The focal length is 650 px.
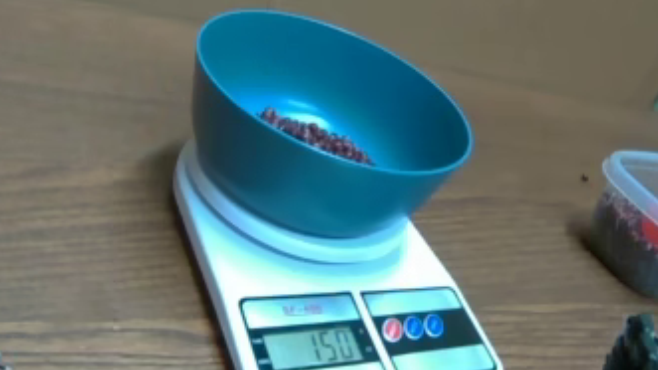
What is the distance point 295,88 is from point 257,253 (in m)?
0.143

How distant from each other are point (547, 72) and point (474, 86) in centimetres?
15.5

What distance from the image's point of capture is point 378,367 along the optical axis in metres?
0.327

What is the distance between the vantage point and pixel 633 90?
0.969 meters

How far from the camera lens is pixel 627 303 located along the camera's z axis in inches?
19.88

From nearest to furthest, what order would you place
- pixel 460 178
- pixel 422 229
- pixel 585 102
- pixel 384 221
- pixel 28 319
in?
pixel 28 319, pixel 384 221, pixel 422 229, pixel 460 178, pixel 585 102

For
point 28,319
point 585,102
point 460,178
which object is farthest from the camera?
point 585,102

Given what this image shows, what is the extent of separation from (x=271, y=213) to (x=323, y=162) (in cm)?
5.0

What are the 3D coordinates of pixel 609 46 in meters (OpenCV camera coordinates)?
(0.386, -0.191, 0.889)

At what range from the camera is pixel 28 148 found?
0.380 metres

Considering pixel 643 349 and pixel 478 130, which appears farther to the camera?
pixel 478 130

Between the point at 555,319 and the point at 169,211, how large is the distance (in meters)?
0.267

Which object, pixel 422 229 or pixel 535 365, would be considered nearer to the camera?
pixel 535 365

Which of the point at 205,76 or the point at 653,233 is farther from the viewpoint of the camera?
the point at 653,233

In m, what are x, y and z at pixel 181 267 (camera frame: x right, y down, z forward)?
(-0.080, 0.044, 0.351)

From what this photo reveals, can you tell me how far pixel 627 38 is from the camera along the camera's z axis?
0.892 metres

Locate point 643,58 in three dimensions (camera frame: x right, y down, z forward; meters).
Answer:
(0.453, -0.183, 0.933)

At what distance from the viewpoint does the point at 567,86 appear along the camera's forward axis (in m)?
0.903

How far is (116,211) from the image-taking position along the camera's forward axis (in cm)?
36.7

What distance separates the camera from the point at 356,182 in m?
0.308

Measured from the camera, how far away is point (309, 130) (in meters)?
0.427

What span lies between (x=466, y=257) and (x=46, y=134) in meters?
0.295

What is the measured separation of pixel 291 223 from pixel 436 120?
132mm
